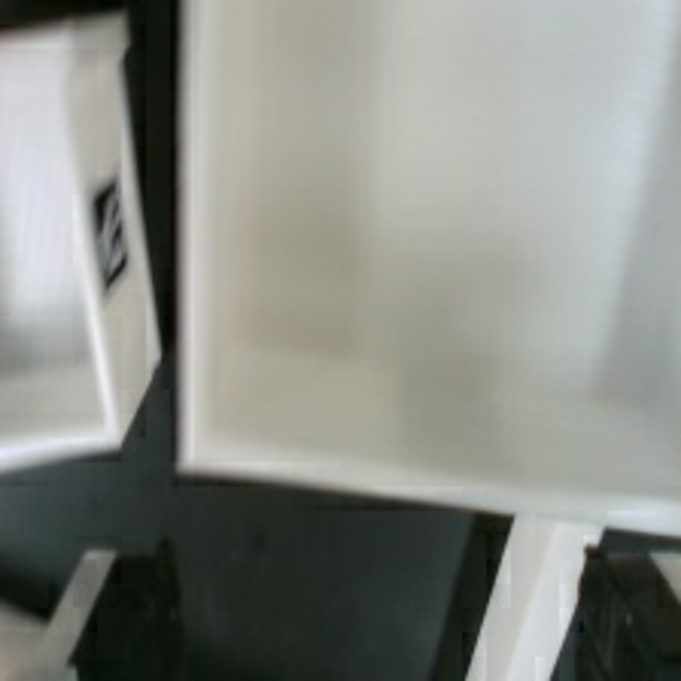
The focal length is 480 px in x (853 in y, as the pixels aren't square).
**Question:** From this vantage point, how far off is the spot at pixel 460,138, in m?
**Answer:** 0.202

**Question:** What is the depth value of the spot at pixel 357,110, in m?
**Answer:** 0.200

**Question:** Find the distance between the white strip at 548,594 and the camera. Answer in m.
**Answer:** 0.219

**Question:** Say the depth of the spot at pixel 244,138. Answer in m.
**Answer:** 0.203

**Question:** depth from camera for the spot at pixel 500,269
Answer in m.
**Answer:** 0.215

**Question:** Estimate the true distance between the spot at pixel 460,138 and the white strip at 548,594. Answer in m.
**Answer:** 0.122

